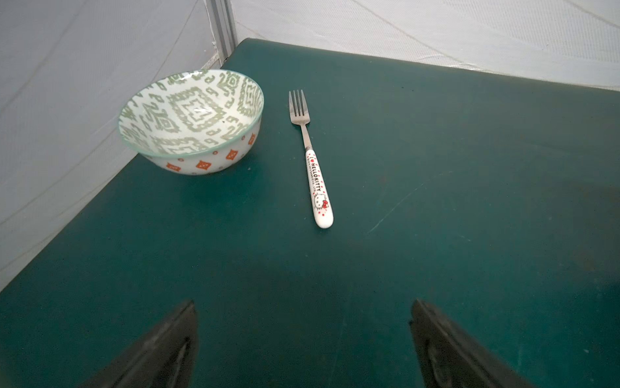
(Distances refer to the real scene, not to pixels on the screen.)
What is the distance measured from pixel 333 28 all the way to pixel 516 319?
420 mm

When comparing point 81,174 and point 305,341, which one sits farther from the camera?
point 81,174

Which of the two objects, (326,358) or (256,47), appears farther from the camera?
(256,47)

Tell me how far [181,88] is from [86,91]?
4.18 inches

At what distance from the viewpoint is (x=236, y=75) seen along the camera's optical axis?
21.9 centimetres

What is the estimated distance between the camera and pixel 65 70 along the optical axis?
0.207 m

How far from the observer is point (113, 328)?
0.445 ft

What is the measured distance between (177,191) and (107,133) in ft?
0.468

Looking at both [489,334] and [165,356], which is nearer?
[165,356]

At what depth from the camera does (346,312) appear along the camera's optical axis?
0.485ft

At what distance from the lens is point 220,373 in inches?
4.99

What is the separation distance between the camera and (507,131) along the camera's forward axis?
0.266 m

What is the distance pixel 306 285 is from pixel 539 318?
0.515 ft

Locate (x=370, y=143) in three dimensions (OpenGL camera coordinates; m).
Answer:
(0.068, 0.053, -0.247)

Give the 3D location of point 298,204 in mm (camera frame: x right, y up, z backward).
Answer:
(-10, -9, -196)

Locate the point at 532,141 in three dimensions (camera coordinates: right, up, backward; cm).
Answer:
(25.7, 5.6, -25.5)

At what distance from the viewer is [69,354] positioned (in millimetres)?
128

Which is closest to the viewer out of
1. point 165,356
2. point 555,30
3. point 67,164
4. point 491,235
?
point 165,356

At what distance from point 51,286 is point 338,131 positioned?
0.268 m

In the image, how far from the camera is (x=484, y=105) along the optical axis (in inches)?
11.78

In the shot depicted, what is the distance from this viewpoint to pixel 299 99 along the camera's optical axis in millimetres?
292

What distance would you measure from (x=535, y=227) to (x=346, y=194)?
0.532 feet

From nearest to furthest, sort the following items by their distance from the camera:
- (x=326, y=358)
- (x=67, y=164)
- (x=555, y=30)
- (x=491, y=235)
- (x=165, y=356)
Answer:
(x=165, y=356)
(x=326, y=358)
(x=491, y=235)
(x=67, y=164)
(x=555, y=30)
